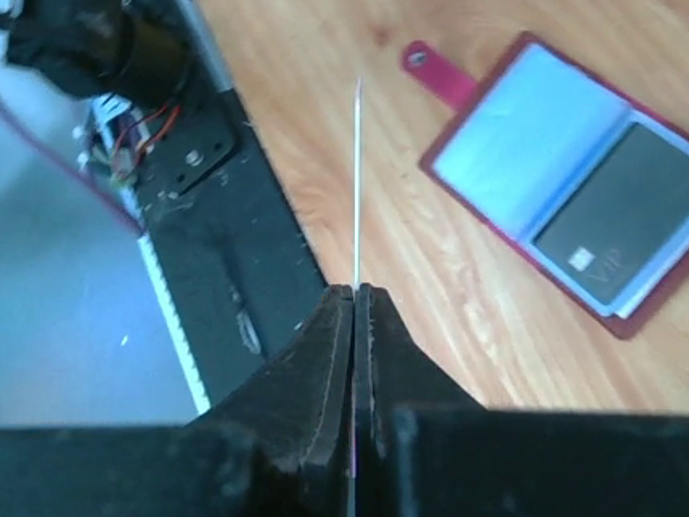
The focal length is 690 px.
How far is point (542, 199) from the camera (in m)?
0.380
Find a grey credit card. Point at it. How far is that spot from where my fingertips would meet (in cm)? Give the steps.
Where the fingertips would meet: pixel (325, 298), depth ≈ 14.9 cm
Grey credit card: pixel (636, 198), depth ≈ 35.6 cm
Forward = object depth − fingertip depth = 35.6 − 14.9 = 20.7 cm
Right of the fingertips ≈ 15.3 cm
Down from the fingertips ≈ -2.7 cm
Distance = √(forward² + right² + down²) = √(20.7² + 15.3² + (-2.7)²) = 25.9 cm
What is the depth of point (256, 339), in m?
0.464
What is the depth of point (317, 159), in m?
0.474
